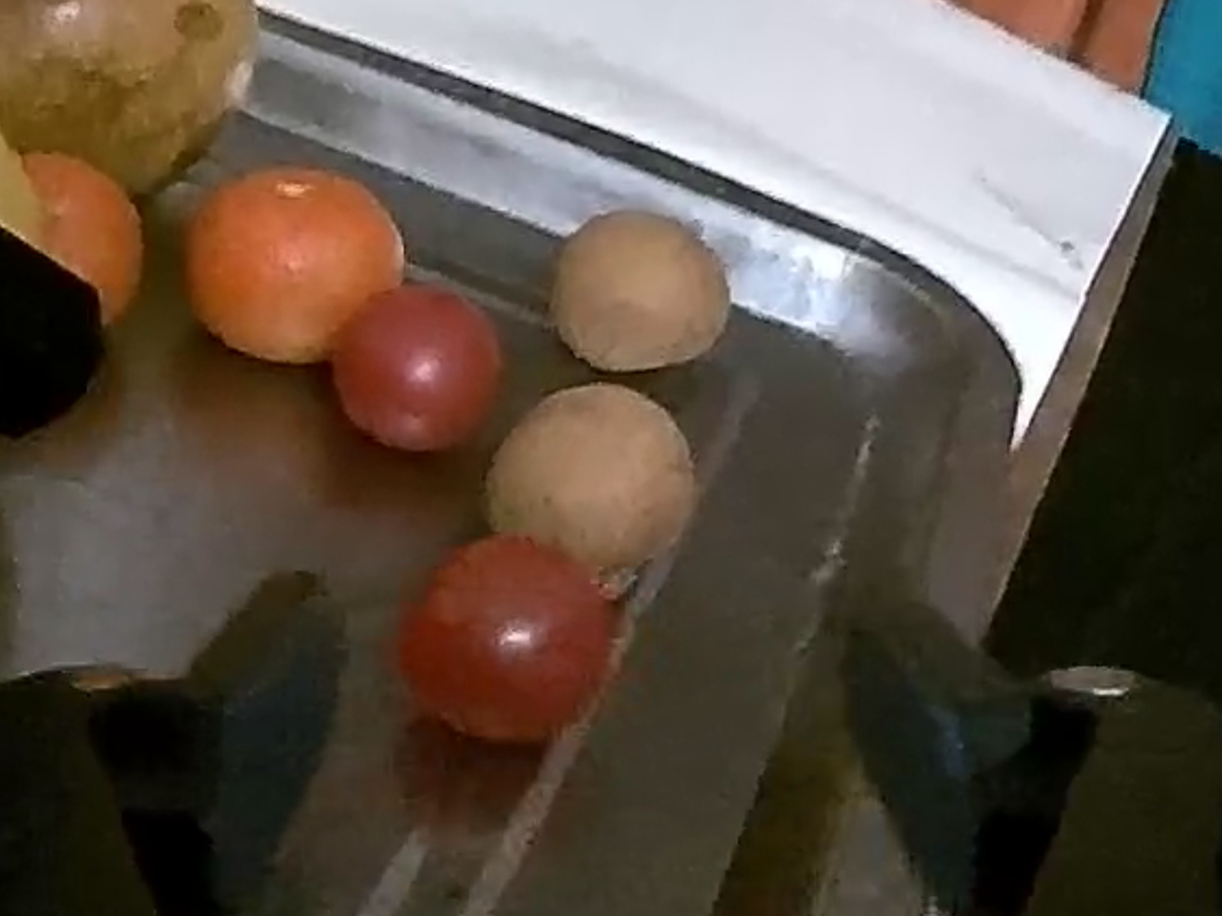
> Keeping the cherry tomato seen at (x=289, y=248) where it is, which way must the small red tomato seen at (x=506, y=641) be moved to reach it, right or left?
Left.
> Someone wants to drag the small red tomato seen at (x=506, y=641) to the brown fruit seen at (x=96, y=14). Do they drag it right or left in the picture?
Left.
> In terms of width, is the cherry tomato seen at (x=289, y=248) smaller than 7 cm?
Yes.
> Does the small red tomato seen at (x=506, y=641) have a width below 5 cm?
Yes.
